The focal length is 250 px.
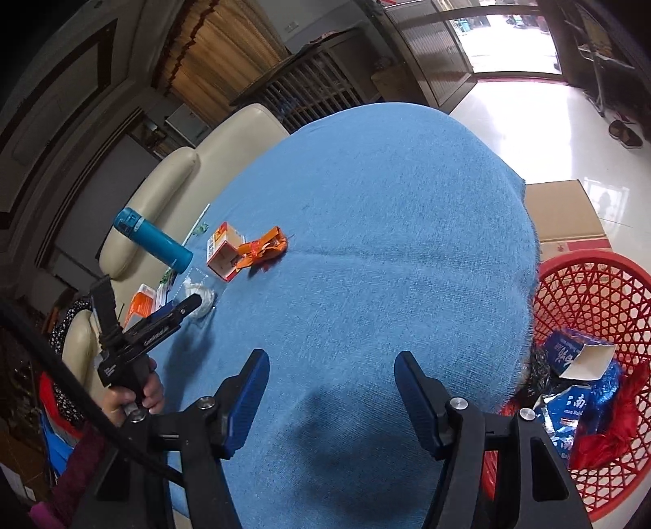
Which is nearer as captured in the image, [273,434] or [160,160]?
[273,434]

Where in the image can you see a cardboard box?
[565,212]

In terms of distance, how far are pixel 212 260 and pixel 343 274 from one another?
20.5 centimetres

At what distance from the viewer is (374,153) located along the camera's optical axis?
0.312 metres

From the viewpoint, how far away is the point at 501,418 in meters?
0.065

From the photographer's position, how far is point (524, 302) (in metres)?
0.135

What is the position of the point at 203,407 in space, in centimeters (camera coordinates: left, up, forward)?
(4.4, -4.2, 7.2)

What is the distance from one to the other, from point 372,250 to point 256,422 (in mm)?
190

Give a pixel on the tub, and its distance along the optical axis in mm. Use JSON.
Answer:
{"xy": [207, 301], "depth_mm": 339}

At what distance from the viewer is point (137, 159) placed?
3055 millimetres

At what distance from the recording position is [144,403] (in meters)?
0.221

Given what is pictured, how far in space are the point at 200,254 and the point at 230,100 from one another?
3745 mm

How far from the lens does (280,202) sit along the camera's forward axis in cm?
39.5

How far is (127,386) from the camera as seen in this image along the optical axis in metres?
0.205

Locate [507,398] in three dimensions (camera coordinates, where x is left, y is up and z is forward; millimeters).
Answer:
(-118, -74, 122)

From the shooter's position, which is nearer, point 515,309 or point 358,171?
point 515,309

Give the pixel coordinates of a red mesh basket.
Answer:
(589, 285)

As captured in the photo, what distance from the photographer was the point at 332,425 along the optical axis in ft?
0.515

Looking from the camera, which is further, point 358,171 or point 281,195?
point 281,195

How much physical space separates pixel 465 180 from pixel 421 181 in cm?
4.8
